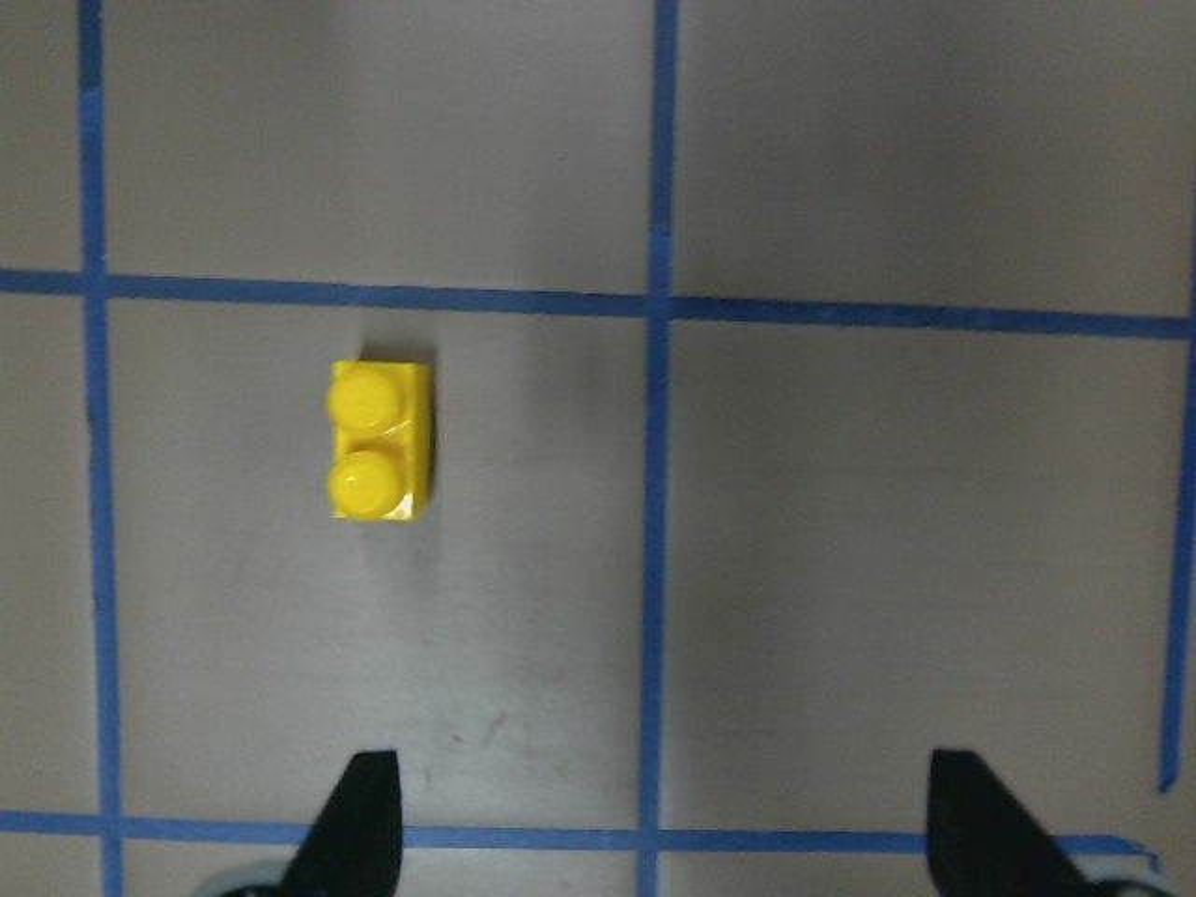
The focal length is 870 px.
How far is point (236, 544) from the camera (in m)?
0.376
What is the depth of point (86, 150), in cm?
35.9
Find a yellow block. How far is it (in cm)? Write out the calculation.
Location: (380, 400)
Opposite edges: (379, 363), (379, 520)
Apparent size = 520 - 363 = 157 px
Real size ~ 6.1 cm
Depth = focal length * real size / apparent size = 870 * 6.1 / 157 = 33.8 cm
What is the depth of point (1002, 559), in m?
0.390
